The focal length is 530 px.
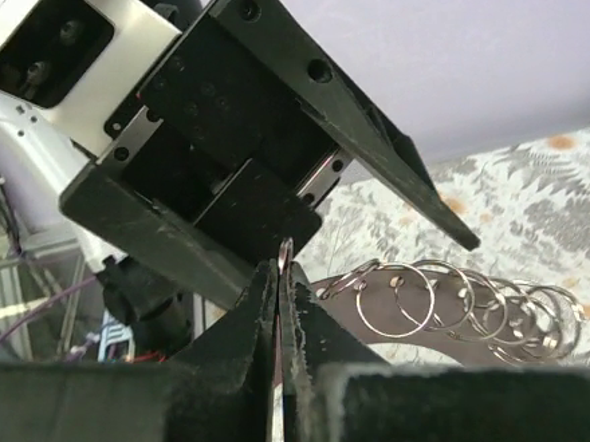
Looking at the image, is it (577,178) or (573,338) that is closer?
(573,338)

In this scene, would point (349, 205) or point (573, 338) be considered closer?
point (573, 338)

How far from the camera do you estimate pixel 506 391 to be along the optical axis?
0.111 ft

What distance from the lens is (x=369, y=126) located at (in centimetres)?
18.0

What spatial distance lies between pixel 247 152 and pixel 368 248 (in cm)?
51.8

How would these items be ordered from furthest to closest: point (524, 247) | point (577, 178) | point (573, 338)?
point (577, 178) > point (524, 247) > point (573, 338)

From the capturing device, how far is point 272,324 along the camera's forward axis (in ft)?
0.340

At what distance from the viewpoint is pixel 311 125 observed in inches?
8.32

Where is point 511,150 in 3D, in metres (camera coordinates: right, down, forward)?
(0.342, -0.112, 0.832)

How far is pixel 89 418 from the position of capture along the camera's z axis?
3.2 cm

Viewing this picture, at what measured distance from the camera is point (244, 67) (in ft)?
0.632

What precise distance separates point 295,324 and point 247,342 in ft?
0.041

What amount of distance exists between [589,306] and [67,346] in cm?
61.6

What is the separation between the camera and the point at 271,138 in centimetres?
20.7

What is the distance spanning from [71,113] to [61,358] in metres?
0.541

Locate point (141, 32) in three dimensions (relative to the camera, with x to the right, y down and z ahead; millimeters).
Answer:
(-55, -68, 185)

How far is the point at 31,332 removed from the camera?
26.89 inches

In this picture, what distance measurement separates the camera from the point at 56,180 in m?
0.492

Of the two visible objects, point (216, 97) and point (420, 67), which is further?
point (420, 67)

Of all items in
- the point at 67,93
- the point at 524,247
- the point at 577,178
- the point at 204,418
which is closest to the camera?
the point at 204,418

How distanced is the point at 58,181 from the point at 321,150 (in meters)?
0.362

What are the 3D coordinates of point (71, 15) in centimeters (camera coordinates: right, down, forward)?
(-7.2, -6.7, 16.5)

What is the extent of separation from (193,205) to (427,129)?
0.733 meters
